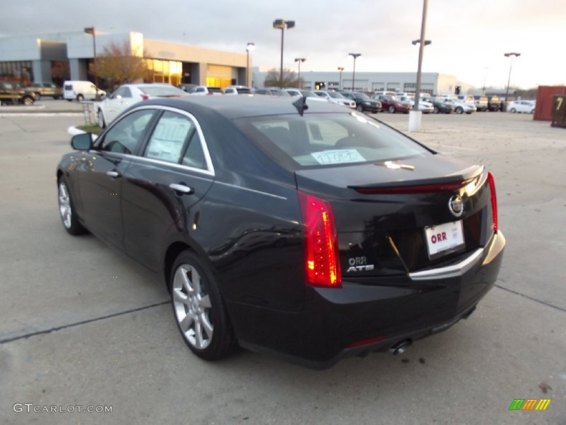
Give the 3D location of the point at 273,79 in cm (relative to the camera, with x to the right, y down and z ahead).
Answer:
(-146, -2005, 7431)

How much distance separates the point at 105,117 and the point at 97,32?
57.0 metres

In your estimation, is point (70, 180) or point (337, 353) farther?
point (70, 180)

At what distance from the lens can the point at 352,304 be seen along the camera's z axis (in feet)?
7.82

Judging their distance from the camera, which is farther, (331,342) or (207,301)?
(207,301)

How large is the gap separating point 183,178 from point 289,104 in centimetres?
112

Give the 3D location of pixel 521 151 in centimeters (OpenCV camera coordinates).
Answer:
(676, -172, 1391)

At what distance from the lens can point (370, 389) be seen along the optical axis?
9.36 ft

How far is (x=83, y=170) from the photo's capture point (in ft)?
15.6

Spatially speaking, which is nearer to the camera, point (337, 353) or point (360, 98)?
point (337, 353)

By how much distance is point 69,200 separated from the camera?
17.4 feet

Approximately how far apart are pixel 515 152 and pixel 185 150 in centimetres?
1264

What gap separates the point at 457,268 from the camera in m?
2.75

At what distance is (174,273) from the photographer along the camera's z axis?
10.7ft

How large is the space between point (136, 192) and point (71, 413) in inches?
64.2

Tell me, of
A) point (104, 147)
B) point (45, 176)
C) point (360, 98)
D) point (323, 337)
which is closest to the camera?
point (323, 337)

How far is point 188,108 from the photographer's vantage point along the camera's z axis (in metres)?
3.50

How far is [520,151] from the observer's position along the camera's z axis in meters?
14.0

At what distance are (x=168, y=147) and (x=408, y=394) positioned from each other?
2306mm

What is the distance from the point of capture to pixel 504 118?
119 feet

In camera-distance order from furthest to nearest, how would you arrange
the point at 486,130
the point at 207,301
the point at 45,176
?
the point at 486,130, the point at 45,176, the point at 207,301

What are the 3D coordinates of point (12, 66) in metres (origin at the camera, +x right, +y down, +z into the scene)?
(-41.83, -22.52, 75.88)

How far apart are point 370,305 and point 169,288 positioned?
1.60 m
